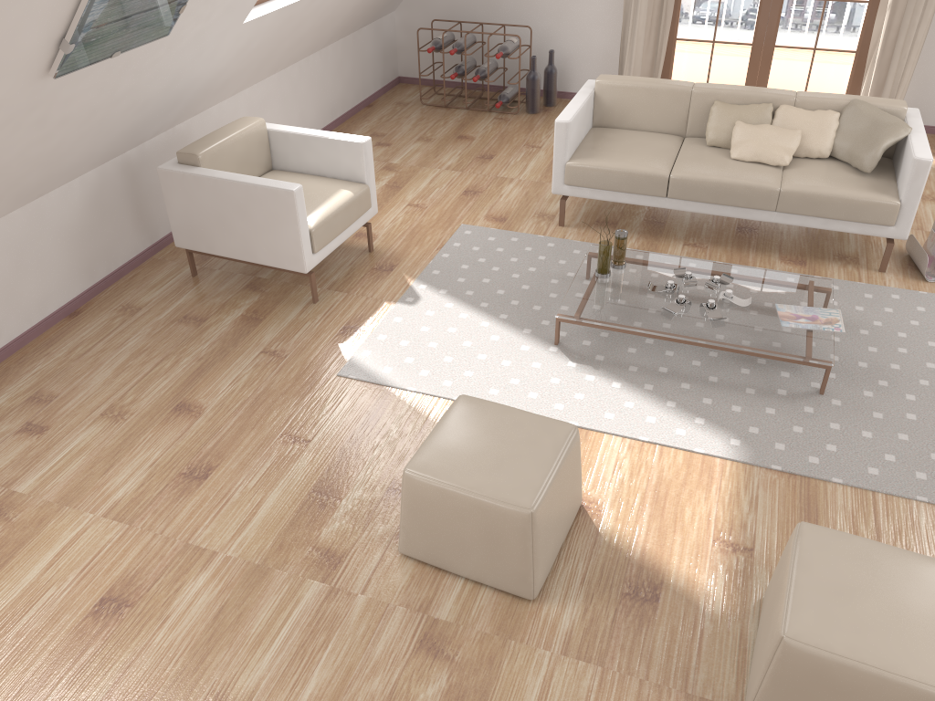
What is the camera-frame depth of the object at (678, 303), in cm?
364.4
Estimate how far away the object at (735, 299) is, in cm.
368.2
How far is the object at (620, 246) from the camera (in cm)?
393.3
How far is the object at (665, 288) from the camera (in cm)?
377.5
